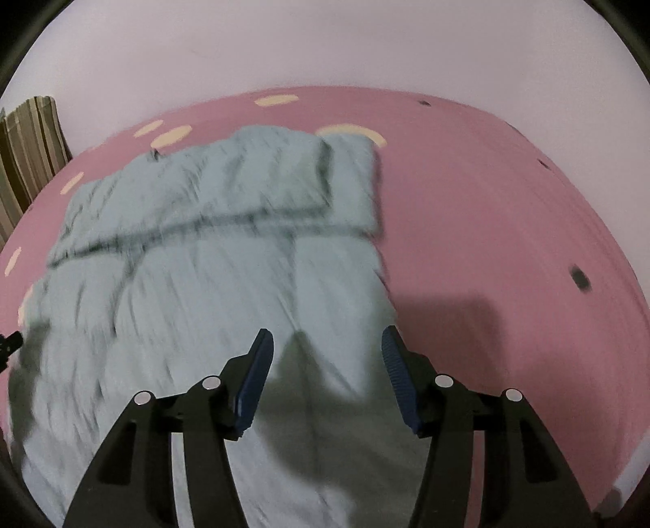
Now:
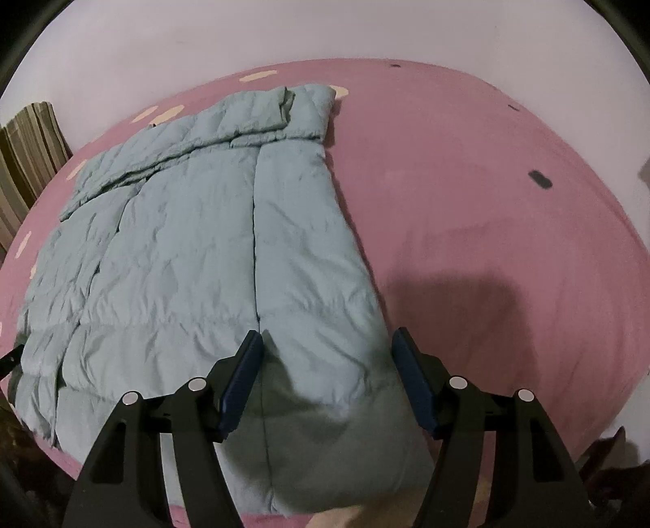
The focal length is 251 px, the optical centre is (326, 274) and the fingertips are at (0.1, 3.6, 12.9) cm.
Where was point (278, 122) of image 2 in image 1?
[317, 200]
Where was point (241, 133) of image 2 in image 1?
[267, 210]
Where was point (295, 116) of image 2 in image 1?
[338, 192]
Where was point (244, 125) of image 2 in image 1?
[272, 198]
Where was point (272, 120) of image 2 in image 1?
[309, 195]
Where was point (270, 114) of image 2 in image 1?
[306, 183]
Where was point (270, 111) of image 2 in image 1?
[305, 178]
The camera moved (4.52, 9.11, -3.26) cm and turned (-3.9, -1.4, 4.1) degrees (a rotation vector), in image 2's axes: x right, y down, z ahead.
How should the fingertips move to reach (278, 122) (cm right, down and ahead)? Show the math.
Match in image 1: (317, 200)
Lens distortion: too large to triangulate
Estimated depth ≈ 22.6 cm
Right of the camera ≈ -5.1 cm
Down from the camera ≈ -16.1 cm
From the fingertips = (right, down, depth) − fingertips = (-5.1, -16.1, 22.6) − (0.1, 3.6, 12.9) = (-5.2, -19.7, 9.7) cm
If I closed now, would that point be between the fingertips? no
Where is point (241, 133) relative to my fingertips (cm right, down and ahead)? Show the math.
Match in image 1: (267, 210)
Lens distortion: too large to triangulate
Estimated depth ≈ 23.1 cm
Right of the camera ≈ -9.4 cm
Down from the camera ≈ -15.5 cm
From the fingertips = (right, down, depth) − fingertips = (-9.4, -15.5, 23.1) − (0.1, 3.6, 12.9) = (-9.5, -19.1, 10.2) cm
If I closed now, would that point be between the fingertips? no
